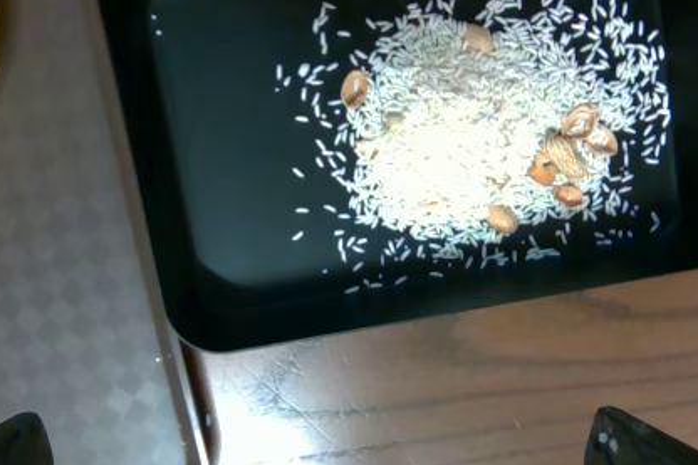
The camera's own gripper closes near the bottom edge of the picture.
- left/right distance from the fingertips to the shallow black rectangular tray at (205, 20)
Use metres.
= left 0.051
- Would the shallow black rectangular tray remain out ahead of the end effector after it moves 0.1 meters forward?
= yes
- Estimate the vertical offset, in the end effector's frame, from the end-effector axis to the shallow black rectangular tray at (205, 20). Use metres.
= up 0.067
